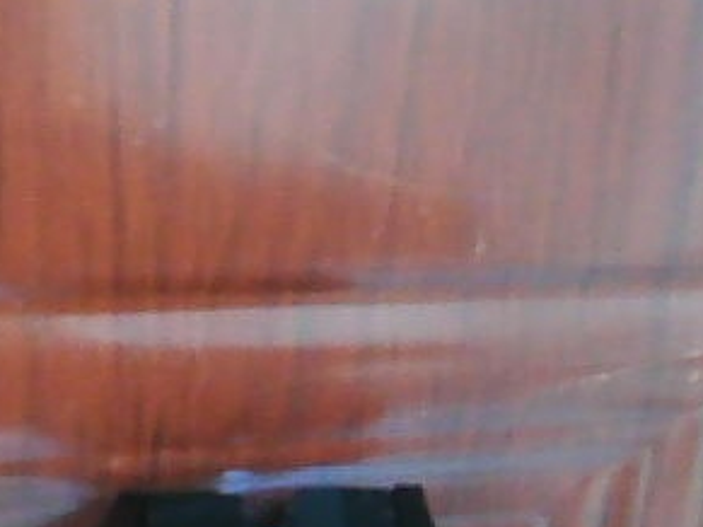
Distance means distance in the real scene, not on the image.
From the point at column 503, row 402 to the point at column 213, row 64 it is 4.5 centimeters.
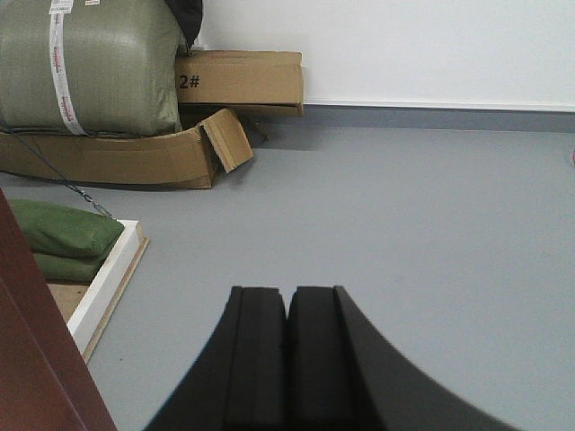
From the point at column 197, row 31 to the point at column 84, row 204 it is 80.1 centimeters.
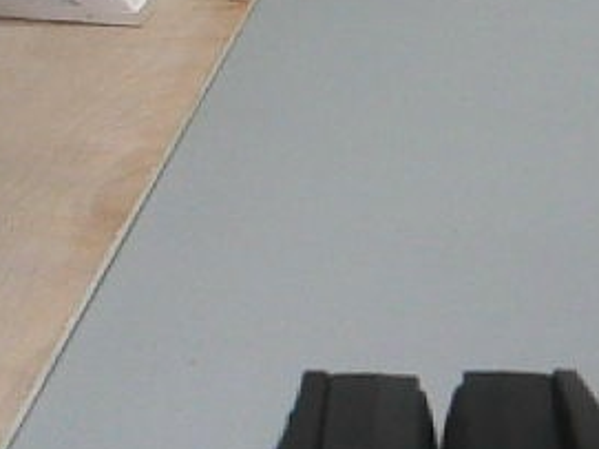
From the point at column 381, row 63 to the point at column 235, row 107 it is 26.3 centimeters.
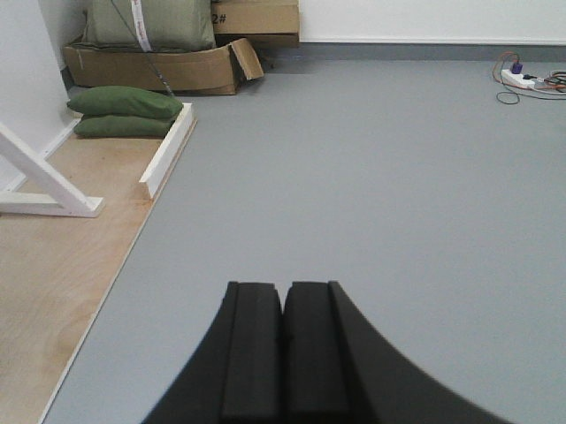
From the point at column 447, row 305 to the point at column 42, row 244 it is 126.6 centimeters.
